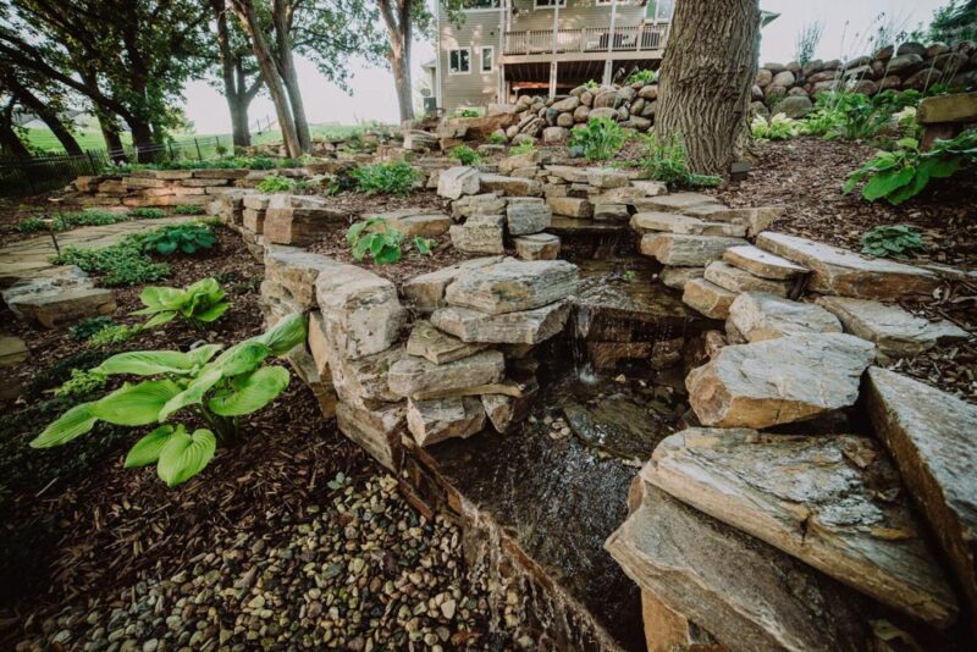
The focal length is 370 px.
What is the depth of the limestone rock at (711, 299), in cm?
265.2
